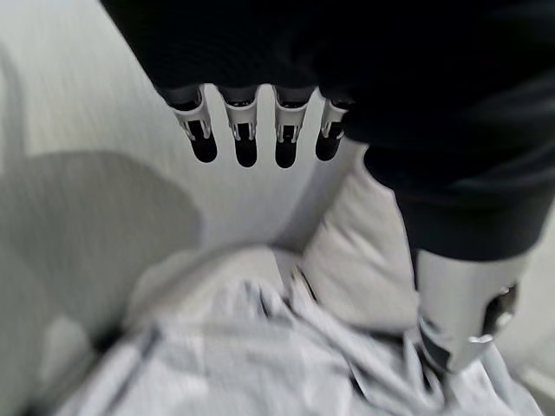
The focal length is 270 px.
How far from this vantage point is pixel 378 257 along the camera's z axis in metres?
0.263

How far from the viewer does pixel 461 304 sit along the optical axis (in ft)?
0.223

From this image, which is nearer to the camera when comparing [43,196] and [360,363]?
[43,196]

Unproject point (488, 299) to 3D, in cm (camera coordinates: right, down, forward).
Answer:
(4.9, 1.8, 6.4)

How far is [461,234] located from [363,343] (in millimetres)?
246

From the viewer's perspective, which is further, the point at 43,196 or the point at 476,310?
the point at 43,196

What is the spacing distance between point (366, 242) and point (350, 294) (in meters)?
0.056

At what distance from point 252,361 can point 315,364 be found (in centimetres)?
5.9

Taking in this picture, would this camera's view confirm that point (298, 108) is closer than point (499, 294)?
No

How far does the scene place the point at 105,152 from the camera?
137mm

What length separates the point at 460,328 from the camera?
7.5 centimetres

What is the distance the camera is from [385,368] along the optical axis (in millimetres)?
252

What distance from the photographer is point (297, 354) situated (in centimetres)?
24.1

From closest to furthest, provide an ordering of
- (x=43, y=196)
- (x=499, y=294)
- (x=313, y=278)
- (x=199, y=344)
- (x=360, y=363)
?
(x=499, y=294) < (x=43, y=196) < (x=199, y=344) < (x=360, y=363) < (x=313, y=278)

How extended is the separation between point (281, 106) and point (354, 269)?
0.189 m

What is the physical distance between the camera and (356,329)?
10.88 inches

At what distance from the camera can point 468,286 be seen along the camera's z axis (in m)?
0.063

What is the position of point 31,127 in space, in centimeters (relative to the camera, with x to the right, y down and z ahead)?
(-10.1, -3.8, 10.9)

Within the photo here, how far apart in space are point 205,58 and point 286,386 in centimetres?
23.2

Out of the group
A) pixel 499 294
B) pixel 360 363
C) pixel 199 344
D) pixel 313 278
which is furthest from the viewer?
pixel 313 278

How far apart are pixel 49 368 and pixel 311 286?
8.64 inches

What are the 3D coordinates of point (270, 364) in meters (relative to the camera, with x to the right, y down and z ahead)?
(-0.010, 0.116, 0.223)

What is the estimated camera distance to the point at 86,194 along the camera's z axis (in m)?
0.137
